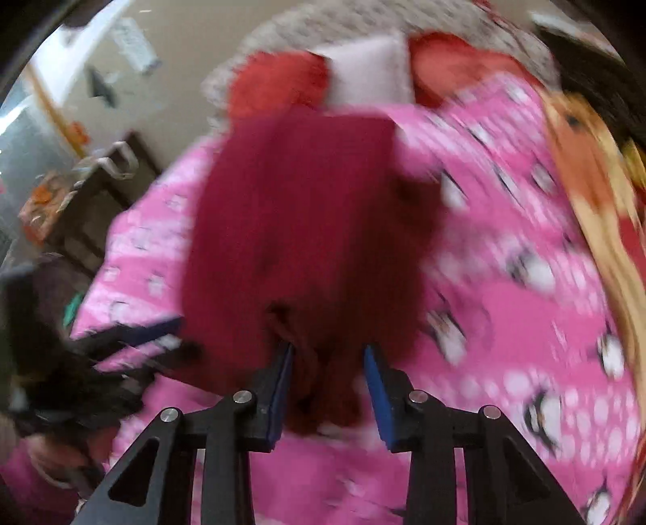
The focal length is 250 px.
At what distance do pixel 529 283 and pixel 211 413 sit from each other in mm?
226

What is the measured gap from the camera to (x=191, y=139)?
1.23 metres

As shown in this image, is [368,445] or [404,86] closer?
[368,445]

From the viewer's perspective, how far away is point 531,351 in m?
0.13

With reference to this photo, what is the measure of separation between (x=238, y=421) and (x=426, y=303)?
0.515 ft

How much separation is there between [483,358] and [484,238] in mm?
97

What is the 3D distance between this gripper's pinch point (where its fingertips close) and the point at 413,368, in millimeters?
71

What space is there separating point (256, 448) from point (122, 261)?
50.4 centimetres

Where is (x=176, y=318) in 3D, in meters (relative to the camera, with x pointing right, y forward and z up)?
(-0.133, 0.193, -0.028)

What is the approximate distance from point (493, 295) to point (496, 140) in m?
0.26

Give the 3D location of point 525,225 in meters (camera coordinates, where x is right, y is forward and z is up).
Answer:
(0.210, 0.193, 0.064)

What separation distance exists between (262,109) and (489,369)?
0.74 metres

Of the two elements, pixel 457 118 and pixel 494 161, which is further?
pixel 457 118

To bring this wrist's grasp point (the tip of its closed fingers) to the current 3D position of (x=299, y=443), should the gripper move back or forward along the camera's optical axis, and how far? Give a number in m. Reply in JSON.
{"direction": "forward", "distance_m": 0.024}

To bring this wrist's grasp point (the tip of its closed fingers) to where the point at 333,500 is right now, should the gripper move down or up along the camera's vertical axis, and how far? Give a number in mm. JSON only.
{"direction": "down", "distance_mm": 112}

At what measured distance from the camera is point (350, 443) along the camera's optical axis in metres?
0.15

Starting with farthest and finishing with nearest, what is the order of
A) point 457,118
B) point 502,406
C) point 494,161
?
point 457,118
point 494,161
point 502,406

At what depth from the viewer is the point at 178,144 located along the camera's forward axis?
126.3 centimetres

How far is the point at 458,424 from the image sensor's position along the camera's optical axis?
2.43 inches

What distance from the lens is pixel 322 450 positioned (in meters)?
0.15

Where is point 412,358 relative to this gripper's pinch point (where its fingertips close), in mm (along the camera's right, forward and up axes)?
(60, 33, -13)

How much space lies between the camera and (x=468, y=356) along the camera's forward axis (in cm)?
15.5

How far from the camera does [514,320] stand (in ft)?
0.47

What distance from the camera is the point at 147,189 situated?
1.62 meters

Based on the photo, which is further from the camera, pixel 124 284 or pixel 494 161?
pixel 124 284

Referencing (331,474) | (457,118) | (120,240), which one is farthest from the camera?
(120,240)

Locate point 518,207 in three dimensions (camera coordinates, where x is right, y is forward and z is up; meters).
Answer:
(0.208, 0.199, 0.085)
